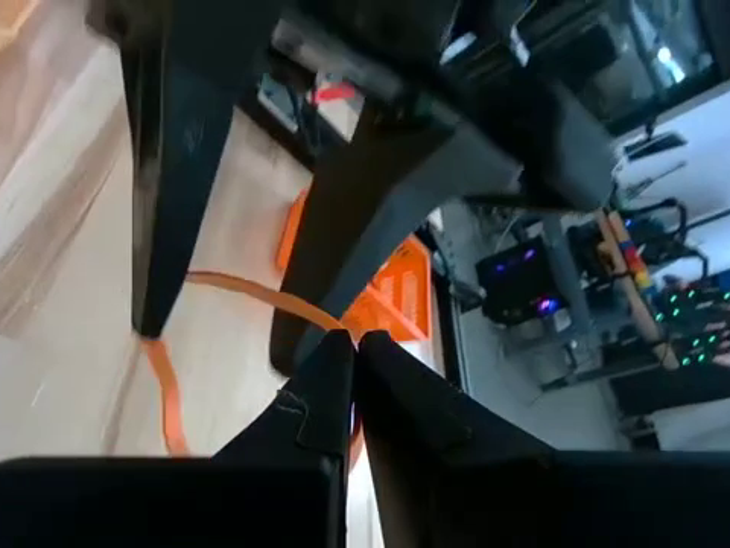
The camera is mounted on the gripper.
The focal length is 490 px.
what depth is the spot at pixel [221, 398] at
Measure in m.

Its depth is about 0.296 m.

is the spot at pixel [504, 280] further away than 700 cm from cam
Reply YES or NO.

NO

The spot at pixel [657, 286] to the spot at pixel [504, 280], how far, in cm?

Best guess: 106.3 cm.

